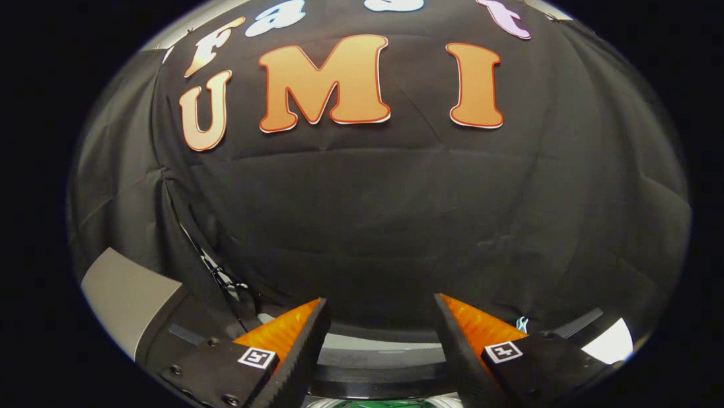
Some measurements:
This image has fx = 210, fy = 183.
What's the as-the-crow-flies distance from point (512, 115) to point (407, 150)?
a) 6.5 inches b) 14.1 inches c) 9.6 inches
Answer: b
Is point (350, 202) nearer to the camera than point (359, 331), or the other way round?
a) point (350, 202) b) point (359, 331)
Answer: a
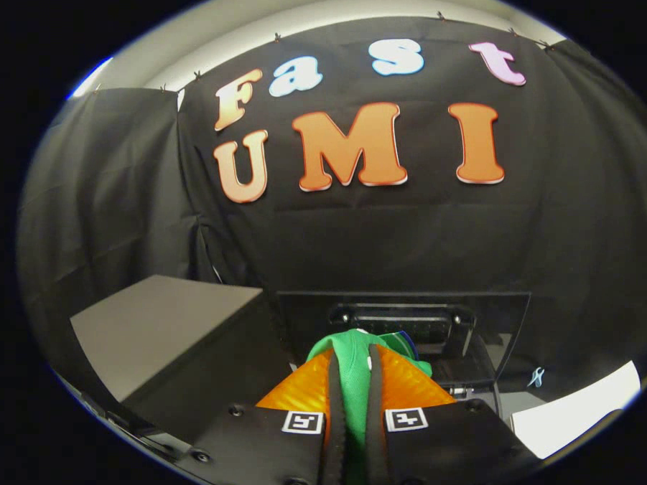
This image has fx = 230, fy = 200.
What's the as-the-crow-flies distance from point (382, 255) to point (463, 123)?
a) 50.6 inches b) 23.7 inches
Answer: b
